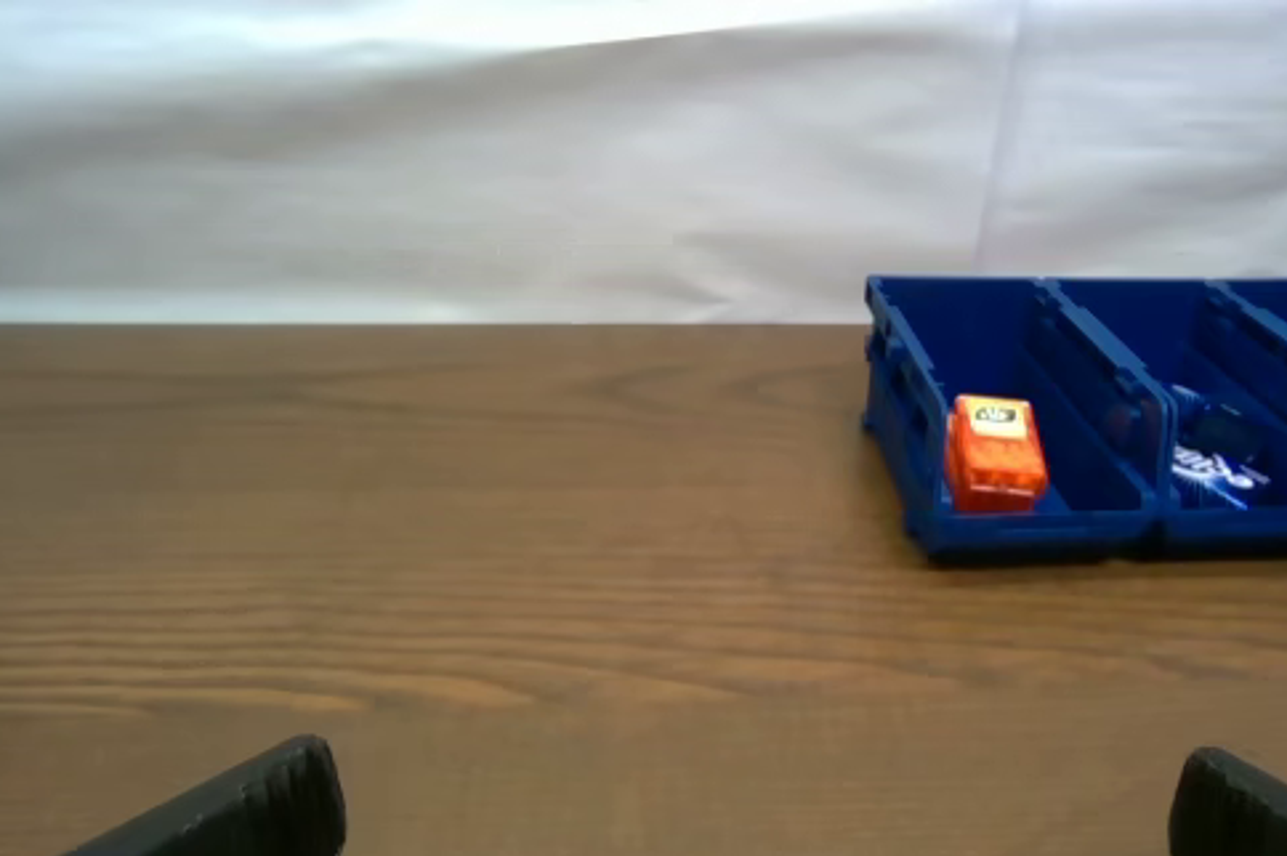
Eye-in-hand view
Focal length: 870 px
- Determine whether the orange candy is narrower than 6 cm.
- Yes.
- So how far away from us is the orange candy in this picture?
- Approximately 38.0 cm.
